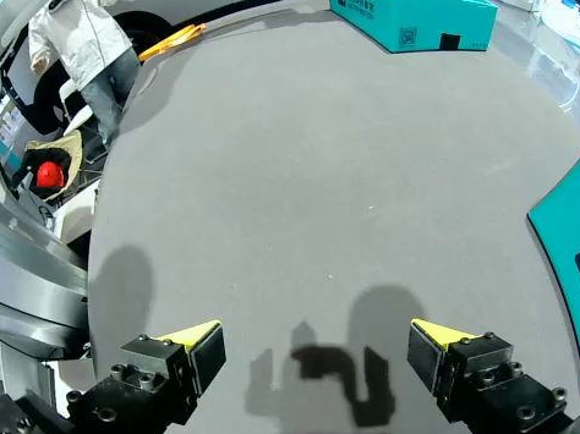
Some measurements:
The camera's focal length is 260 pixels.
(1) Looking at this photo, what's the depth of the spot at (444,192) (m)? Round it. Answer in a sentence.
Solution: The distance between the lens and the spot at (444,192) is 0.26 m.
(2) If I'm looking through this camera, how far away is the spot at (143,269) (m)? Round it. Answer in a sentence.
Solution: In this image, the depth of the spot at (143,269) is roughly 0.29 m.
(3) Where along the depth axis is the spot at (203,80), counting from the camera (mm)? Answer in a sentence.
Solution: In camera coordinates, the spot at (203,80) has a depth of 485 mm.
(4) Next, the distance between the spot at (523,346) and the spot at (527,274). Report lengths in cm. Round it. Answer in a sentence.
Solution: The Euclidean distance from the spot at (523,346) to the spot at (527,274) measures 8 cm.
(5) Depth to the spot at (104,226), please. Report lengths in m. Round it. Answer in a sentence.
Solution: The spot at (104,226) has a depth from the camera of 0.35 m.
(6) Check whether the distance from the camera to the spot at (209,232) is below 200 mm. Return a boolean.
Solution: false
